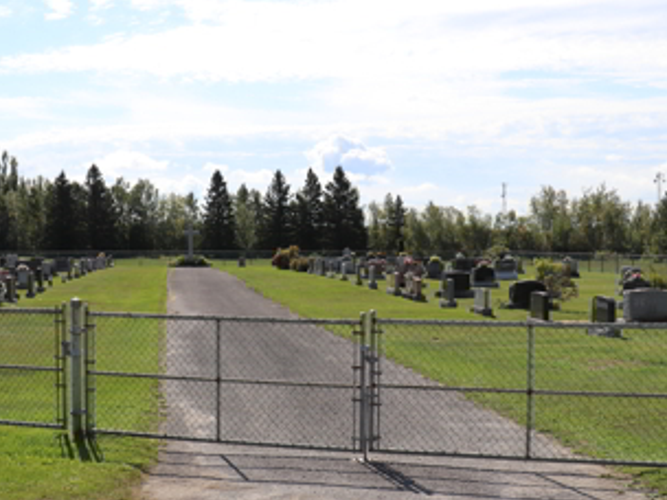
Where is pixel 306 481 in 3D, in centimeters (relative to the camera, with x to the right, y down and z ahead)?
(-31, 261, 1083)

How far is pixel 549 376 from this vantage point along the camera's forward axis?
19345mm

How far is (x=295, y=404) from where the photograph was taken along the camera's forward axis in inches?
609

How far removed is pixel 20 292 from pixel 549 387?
3460 cm

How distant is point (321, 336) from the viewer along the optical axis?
25558 mm

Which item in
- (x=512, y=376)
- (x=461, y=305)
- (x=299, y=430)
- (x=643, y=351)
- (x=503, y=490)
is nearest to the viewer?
(x=503, y=490)

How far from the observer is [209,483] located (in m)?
10.7

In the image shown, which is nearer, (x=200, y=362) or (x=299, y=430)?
(x=299, y=430)

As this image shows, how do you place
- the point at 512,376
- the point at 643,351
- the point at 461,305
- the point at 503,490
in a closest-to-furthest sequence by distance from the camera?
1. the point at 503,490
2. the point at 512,376
3. the point at 643,351
4. the point at 461,305

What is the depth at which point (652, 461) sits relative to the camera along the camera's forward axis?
37.8ft

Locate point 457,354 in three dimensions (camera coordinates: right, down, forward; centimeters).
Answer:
(287, 243, 2265)

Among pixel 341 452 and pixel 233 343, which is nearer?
pixel 341 452

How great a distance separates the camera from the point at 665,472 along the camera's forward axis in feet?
36.7

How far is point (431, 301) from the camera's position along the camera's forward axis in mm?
41486

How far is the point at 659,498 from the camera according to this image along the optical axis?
10.2 m

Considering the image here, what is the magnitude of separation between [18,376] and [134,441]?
7.08m

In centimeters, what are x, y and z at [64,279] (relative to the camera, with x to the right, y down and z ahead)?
(-1741, 193, 6165)

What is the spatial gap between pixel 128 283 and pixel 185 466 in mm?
46743

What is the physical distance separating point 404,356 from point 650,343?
24.1 ft

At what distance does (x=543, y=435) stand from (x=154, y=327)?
16.3 metres

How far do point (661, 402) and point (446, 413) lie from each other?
13.5 ft

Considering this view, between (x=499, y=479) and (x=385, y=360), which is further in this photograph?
(x=385, y=360)

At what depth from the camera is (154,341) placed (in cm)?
2414
